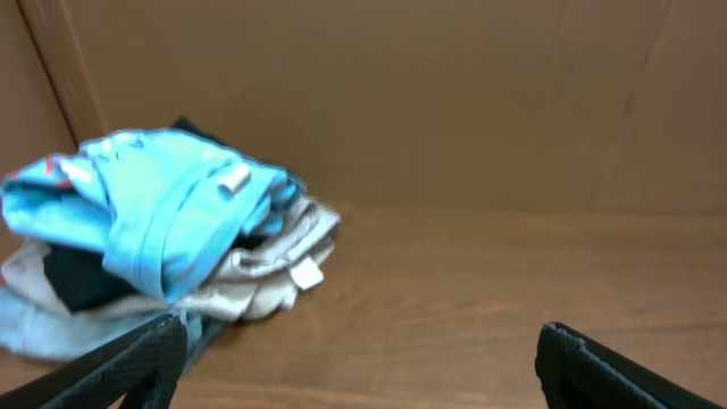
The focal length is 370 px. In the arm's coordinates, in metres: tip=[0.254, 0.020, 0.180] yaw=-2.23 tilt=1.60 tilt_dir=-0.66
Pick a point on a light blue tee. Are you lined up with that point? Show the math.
Light blue tee: at (159, 205)
Where the gripper would land if lowered vertically: below the image
Offset right in the image ≈ -0.175 m
Offset up in the image ≈ 0.218 m
Image right, in the arm's axes = (cos(yaw), sin(yaw)) = (cos(-2.23), sin(-2.23)) = (-0.612, -0.790)
Image up, in the arm's axes = (-sin(yaw), cos(yaw)) = (0.790, -0.612)
Move = offset right · image right + offset up · image up = -0.175 · (-0.612, -0.790) + 0.218 · (0.790, -0.612) = (0.279, 0.005) m
New position = tip + move = (0.254, 0.020) + (0.279, 0.005) = (0.533, 0.025) m
Length of the move = √(0.279² + 0.005²) = 0.279 m
Lined up (within 0.02 m)? 0.279 ≥ 0.02, so no
